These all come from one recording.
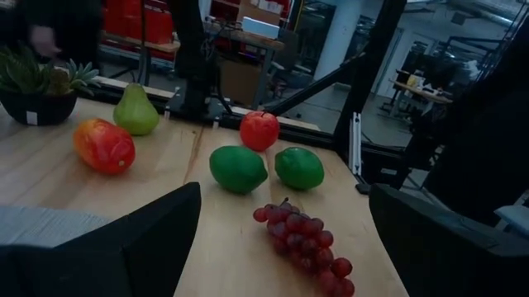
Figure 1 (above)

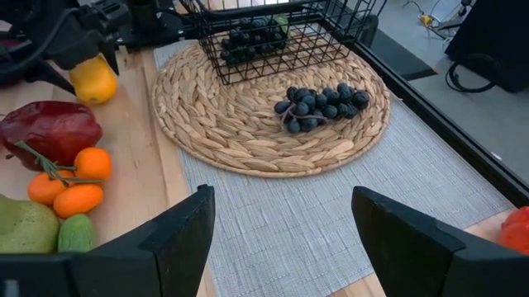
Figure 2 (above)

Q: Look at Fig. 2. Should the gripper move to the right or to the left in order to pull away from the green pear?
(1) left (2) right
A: 2
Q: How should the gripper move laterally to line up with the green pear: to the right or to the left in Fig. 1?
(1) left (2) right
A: 1
